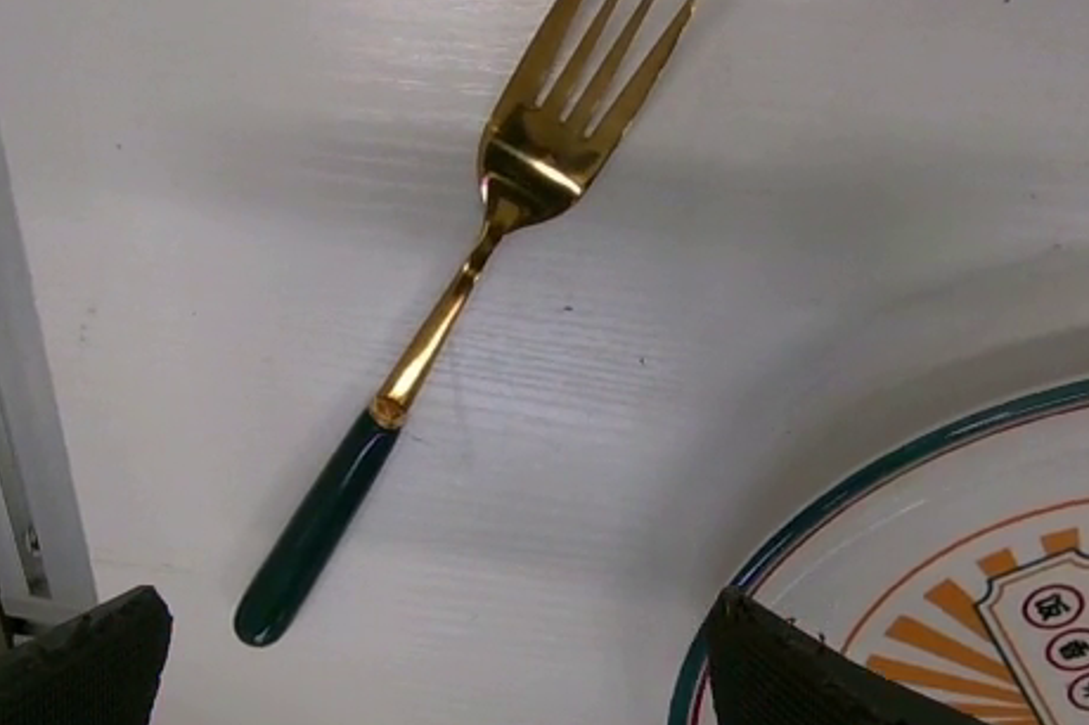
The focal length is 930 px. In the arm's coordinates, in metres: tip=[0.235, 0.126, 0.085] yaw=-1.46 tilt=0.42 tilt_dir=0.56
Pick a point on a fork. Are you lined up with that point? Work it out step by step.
Fork: pixel (536, 162)
Spot straight below the gripper: (508, 415)
Error right in the image ≈ 0.005 m
Error up in the image ≈ 0.057 m
Image right, in the arm's axes = (cos(yaw), sin(yaw)) = (cos(-1.46), sin(-1.46)) = (0.111, -0.994)
Image up, in the arm's axes = (-sin(yaw), cos(yaw)) = (0.994, 0.111)
Move = error right × image right + error up × image up = 0.005 × (0.111, -0.994) + 0.057 × (0.994, 0.111) = (0.057, 0.001) m
New position = tip + move = (0.235, 0.126) + (0.057, 0.001) = (0.292, 0.127) m
Distance to move = √(0.057² + 0.001²) = 0.057 m
Lined up (within 0.02 m)? 0.057 ≥ 0.02, so no
